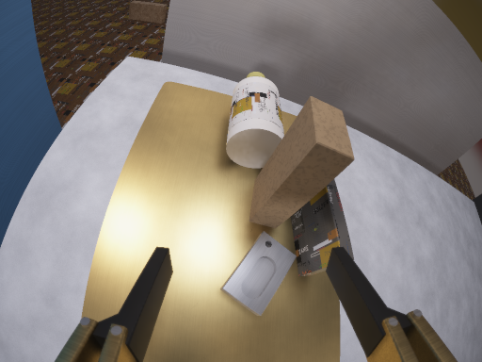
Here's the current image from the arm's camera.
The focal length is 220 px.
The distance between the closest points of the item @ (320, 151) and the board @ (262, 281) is 1.0 cm.
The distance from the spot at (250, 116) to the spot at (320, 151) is 10.8 cm.
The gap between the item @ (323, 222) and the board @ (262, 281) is 0.5 cm.
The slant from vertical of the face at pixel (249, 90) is 57°.
